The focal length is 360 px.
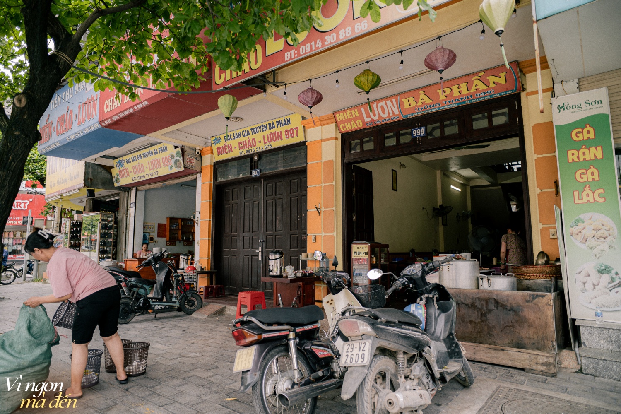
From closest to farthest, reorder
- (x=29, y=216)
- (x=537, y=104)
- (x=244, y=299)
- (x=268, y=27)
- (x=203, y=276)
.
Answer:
(x=268, y=27), (x=537, y=104), (x=244, y=299), (x=203, y=276), (x=29, y=216)

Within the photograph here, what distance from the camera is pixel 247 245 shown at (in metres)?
8.34

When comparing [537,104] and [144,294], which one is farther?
[144,294]

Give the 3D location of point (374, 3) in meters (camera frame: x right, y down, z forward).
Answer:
(0.56, -1.78, 3.18)

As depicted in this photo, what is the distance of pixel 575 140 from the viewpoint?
396cm

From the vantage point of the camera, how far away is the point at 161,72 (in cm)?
524

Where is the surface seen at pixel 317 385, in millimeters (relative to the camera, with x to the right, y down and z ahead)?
(49, 1281, 2611)

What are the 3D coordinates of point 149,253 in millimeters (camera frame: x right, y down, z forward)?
(-4505, 1304, 10195)

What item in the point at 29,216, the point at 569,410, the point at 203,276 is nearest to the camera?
the point at 569,410

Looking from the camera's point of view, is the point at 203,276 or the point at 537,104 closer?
the point at 537,104

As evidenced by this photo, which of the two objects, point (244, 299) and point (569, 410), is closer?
point (569, 410)

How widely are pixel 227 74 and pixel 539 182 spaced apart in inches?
180

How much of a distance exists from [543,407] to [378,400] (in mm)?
1516

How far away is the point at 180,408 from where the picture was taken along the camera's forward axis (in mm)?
3006

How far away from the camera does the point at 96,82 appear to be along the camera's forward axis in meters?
5.34

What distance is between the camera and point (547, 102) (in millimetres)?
4711

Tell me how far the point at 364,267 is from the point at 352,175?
1783 millimetres

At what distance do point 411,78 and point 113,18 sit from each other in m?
4.05

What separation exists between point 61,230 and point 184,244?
666 cm

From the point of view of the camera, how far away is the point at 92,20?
3.77 m

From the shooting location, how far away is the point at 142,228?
37.4 ft

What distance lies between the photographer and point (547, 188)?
4625mm

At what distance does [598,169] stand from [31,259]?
21537 mm
